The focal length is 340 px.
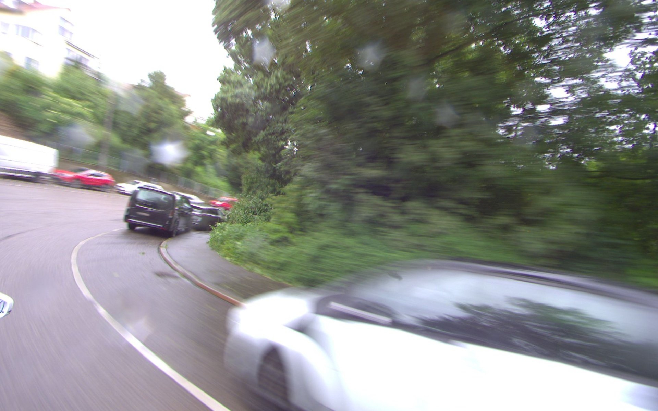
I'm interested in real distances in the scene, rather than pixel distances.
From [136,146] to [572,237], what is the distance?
46908mm

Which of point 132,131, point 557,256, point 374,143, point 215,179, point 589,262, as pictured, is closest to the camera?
point 557,256

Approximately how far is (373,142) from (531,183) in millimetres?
3725

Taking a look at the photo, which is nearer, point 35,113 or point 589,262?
point 589,262

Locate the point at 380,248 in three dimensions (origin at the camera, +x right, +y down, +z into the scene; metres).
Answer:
(0.94, 0.60, 6.38)

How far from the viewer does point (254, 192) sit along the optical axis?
18218 mm

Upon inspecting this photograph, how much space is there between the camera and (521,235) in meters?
6.26

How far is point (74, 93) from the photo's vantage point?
31.0m

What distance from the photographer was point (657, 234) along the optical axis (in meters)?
9.56

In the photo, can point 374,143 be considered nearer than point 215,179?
Yes

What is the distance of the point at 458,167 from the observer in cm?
678

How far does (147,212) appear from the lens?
45.4ft

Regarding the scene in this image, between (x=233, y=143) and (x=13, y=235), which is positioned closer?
(x=13, y=235)

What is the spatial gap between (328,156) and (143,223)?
9913mm

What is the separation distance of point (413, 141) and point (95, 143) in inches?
1464

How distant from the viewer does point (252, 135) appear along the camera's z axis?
18897mm

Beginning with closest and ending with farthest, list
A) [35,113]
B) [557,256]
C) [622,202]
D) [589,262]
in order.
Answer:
[557,256]
[589,262]
[622,202]
[35,113]

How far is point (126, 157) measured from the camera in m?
37.5

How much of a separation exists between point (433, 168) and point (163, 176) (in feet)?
130

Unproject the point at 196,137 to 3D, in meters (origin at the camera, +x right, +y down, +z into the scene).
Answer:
(-17.07, -9.50, 43.15)

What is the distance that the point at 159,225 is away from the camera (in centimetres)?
1387

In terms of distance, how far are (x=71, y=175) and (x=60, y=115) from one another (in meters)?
6.28

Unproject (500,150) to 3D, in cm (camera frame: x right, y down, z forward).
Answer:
(355, -130, 706)
